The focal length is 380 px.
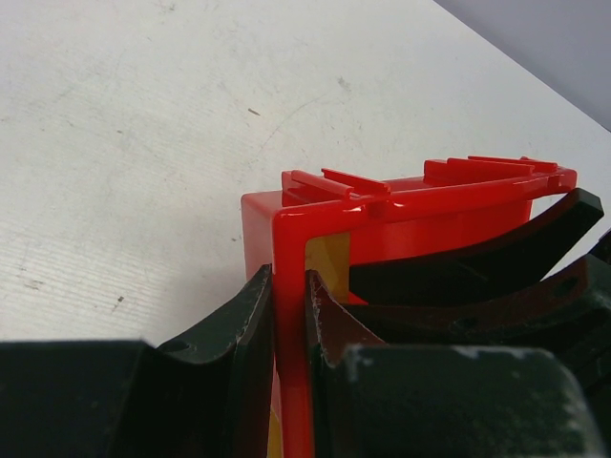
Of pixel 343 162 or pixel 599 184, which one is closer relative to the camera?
pixel 343 162

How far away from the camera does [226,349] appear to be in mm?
69

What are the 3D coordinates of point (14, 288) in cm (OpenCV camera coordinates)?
(-18.6, 3.6, 23.9)

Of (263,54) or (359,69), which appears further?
(359,69)

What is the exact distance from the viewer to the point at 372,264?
0.203m

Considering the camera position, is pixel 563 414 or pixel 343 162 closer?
pixel 563 414

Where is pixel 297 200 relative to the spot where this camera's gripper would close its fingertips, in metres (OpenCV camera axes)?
(0.002, -0.031, 0.013)

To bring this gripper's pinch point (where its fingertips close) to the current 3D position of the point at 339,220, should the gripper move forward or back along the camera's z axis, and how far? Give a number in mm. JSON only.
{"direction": "back", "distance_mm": 30}

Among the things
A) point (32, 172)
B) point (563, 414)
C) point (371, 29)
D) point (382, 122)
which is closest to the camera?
point (563, 414)

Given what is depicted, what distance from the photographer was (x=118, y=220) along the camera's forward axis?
28.0cm

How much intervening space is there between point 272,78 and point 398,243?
24.7 centimetres

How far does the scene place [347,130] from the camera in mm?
416

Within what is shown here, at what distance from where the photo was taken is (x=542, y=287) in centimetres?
11.5

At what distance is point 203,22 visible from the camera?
1.208ft

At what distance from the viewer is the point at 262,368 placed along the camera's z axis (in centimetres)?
9.9

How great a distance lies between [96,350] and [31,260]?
0.269 meters

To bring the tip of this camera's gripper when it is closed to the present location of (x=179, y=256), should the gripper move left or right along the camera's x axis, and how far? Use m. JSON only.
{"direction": "left", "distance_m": 0.092}

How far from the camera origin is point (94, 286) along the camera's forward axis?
10.24 inches

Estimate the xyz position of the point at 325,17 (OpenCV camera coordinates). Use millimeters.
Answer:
(26, -262, 453)

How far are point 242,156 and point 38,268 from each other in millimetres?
181

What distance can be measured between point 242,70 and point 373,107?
0.533ft

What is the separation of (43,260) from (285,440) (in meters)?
0.210

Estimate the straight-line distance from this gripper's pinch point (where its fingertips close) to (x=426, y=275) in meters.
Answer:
0.078

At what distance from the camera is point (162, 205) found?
0.298 m

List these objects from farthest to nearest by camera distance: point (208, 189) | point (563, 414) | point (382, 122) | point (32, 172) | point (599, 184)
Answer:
1. point (599, 184)
2. point (382, 122)
3. point (208, 189)
4. point (32, 172)
5. point (563, 414)

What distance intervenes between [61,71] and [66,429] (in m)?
0.344

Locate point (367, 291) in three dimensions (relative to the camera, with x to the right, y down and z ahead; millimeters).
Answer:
(35, 32, 210)
